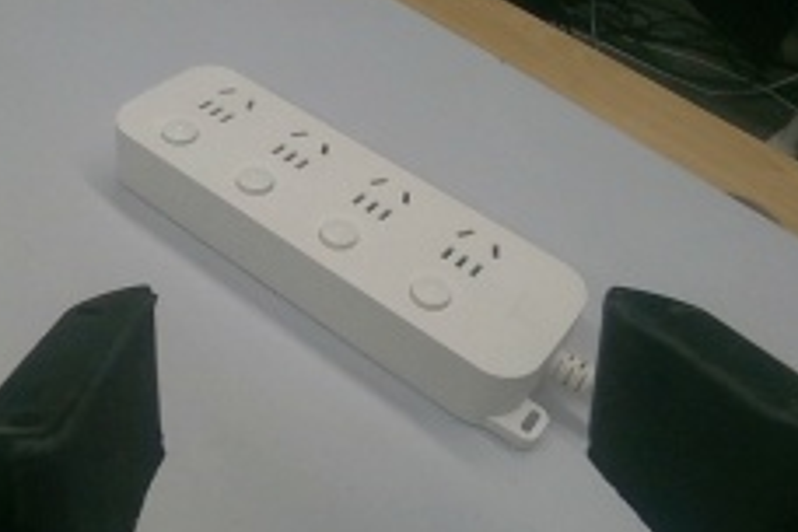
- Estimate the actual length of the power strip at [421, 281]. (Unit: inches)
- 7.8 inches.
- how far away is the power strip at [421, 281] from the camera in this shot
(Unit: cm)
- 27.5 centimetres.
